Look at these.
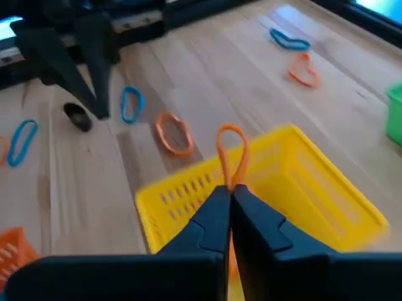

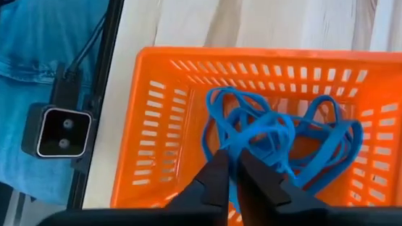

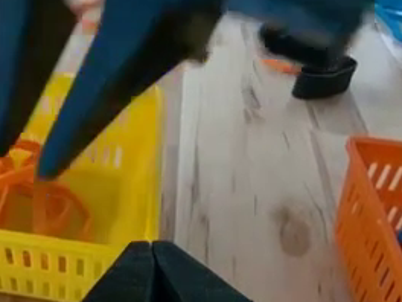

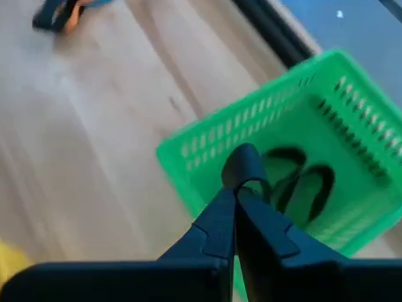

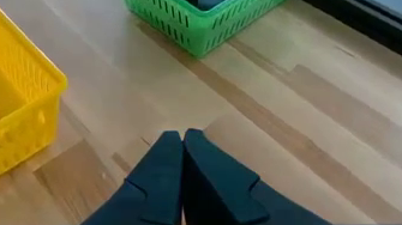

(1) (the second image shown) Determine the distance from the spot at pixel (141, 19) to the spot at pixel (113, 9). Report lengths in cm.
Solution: 4.4
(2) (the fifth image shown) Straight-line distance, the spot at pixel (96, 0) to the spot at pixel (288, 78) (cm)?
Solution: 17.9
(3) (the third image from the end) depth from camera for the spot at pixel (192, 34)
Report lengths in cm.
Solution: 17.3
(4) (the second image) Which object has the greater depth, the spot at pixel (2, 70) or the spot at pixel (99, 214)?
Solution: spot at pixel (2, 70)
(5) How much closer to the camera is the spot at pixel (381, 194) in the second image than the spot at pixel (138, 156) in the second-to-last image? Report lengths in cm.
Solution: 12.8
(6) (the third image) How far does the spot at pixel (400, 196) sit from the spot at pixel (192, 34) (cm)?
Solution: 16.1
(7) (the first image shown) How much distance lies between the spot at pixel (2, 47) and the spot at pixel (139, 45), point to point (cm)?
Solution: 30.2
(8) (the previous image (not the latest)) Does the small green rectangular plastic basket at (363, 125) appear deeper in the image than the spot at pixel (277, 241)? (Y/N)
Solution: Y
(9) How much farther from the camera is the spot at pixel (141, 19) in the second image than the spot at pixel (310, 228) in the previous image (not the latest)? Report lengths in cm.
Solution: 3.2
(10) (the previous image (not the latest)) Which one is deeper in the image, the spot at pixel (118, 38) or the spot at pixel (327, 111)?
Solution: spot at pixel (118, 38)
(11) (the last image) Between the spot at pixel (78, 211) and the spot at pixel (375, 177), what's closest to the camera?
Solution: spot at pixel (78, 211)
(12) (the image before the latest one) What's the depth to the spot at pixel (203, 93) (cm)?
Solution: 25.2
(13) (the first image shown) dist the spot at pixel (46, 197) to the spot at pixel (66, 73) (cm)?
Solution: 16.8
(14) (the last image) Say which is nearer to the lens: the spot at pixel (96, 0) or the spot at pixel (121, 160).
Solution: spot at pixel (121, 160)
